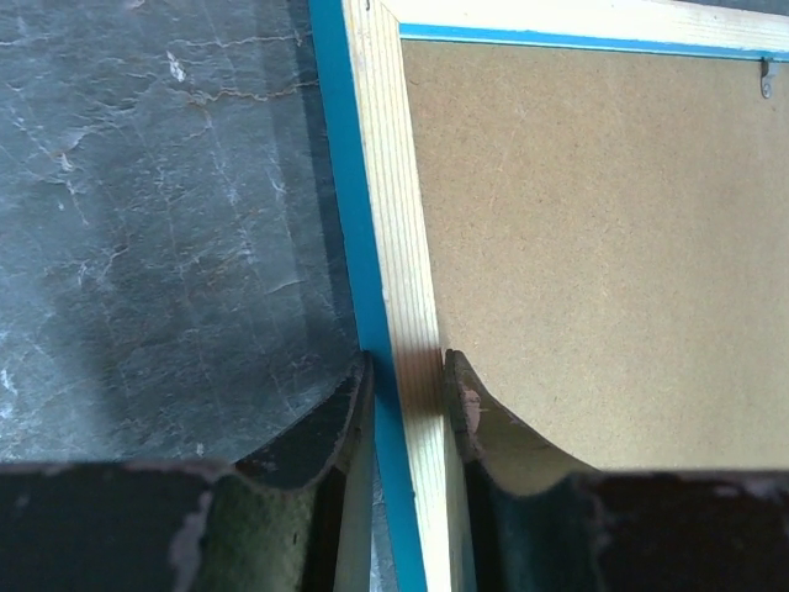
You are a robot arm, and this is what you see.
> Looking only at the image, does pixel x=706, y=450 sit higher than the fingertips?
no
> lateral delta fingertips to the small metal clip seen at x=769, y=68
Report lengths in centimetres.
15.8 to the right
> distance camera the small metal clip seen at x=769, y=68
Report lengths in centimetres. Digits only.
23.3
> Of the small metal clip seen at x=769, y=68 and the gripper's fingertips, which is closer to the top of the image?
the small metal clip seen at x=769, y=68
